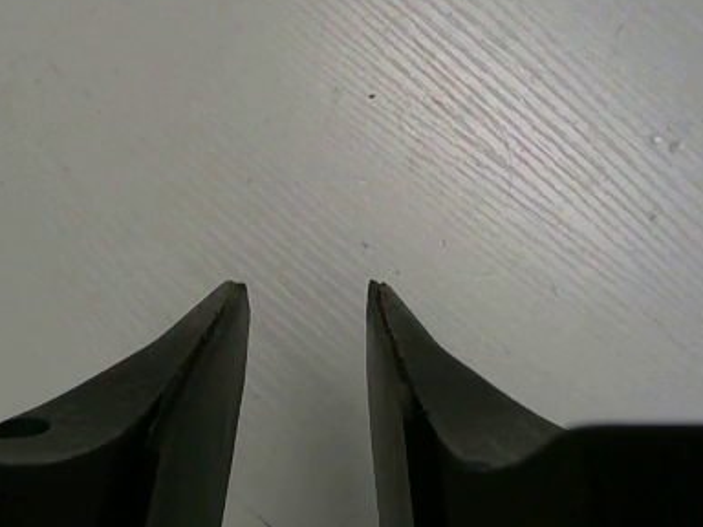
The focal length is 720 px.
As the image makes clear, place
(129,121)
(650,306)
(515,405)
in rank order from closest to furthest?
(515,405) < (650,306) < (129,121)

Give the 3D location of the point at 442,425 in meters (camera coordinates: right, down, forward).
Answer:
(0.010, 0.017, 0.078)

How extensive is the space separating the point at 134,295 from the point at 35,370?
4.5 cm

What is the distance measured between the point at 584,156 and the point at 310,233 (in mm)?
91

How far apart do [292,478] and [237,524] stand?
24mm

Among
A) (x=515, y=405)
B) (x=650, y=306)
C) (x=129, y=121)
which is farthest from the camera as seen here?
(x=129, y=121)

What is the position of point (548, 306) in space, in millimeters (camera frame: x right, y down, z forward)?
(61, 13, 226)

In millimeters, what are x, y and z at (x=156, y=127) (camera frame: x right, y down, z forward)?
(-68, -47, 245)

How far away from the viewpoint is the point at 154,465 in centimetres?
7.7

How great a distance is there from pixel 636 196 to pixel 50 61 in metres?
0.206

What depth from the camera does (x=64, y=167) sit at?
0.250 meters

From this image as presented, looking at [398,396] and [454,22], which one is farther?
[454,22]

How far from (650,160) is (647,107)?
17 mm

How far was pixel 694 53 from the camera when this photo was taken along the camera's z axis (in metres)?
0.220

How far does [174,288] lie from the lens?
0.799 feet

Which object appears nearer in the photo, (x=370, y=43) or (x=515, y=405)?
(x=515, y=405)

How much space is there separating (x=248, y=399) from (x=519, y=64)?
0.140m

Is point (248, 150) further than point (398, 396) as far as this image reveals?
Yes

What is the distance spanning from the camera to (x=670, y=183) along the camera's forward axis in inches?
8.70

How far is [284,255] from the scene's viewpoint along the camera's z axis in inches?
9.38

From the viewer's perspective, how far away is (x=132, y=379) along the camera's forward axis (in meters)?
0.094

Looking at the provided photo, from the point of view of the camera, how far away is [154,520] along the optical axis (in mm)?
78

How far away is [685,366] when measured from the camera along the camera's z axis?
22.0 cm
